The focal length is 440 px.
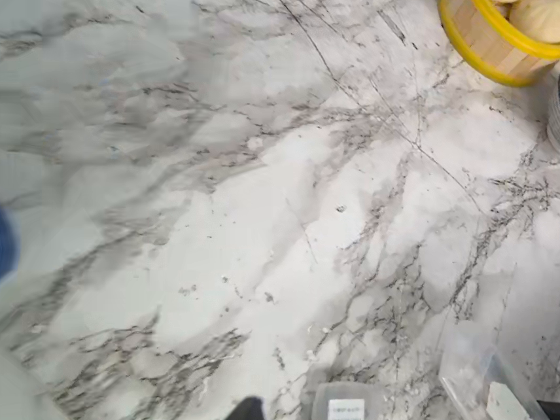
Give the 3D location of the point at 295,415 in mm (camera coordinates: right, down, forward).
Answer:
(14, 124, 309)

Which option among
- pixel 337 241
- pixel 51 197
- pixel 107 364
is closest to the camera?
pixel 107 364

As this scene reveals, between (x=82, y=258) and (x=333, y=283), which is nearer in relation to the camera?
(x=82, y=258)

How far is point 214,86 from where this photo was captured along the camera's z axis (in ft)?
1.21

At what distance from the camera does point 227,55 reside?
0.38 m

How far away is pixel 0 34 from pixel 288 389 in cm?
29.2

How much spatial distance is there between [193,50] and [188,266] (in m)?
0.16

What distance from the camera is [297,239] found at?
34.3cm

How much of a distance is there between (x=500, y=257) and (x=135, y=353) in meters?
0.29

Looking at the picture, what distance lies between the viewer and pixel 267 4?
40.3 centimetres

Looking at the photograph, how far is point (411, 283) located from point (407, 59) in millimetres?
213

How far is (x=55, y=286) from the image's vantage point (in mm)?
309

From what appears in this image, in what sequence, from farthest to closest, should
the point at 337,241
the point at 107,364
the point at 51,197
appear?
the point at 337,241
the point at 51,197
the point at 107,364

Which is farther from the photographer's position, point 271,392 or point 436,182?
point 436,182

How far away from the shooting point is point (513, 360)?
0.34 m

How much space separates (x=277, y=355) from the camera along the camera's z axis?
317 millimetres

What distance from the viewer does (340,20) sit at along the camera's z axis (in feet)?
1.36

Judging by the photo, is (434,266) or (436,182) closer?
(434,266)

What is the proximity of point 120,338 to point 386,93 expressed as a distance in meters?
0.27

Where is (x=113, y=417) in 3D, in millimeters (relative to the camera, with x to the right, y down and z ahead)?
(-85, 106, 294)

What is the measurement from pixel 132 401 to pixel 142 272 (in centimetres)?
6.9

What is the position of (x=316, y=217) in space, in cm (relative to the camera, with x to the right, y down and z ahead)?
(3.2, 0.5, 35.0)

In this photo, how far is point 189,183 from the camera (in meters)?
0.34
